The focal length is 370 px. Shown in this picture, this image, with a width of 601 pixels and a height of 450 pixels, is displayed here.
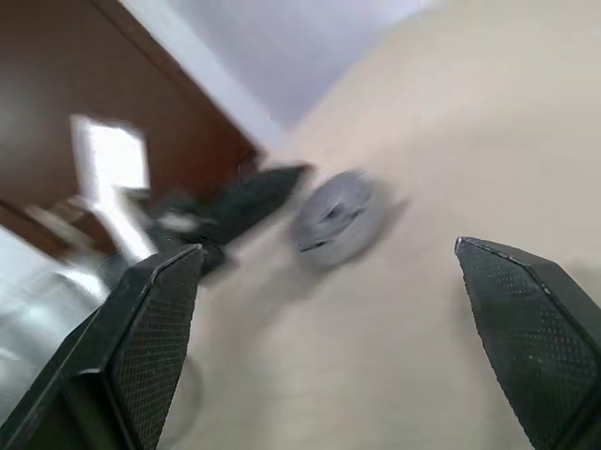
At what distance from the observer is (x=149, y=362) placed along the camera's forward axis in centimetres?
6.7

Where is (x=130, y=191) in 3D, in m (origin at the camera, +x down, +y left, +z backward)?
(-0.018, 0.092, -0.206)

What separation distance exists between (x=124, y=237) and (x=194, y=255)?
114 millimetres

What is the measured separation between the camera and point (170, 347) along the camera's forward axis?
76 millimetres

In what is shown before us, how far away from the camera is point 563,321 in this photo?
62 mm

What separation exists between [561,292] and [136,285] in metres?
0.079

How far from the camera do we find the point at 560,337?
0.063 metres

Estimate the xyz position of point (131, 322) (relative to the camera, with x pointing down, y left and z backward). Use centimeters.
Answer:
(1.7, 2.8, -6.3)

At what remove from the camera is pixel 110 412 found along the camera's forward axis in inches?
2.28

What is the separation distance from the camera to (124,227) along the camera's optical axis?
19.2 centimetres

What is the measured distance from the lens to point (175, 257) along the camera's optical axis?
0.281 ft

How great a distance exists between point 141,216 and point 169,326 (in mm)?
136

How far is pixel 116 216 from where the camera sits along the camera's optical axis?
0.632ft

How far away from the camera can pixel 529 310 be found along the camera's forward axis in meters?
0.071

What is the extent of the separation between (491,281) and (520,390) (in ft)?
0.077

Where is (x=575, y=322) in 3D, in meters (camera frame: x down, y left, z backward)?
(0.016, -0.046, -0.060)

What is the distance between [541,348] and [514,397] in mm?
15

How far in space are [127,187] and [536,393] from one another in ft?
0.651
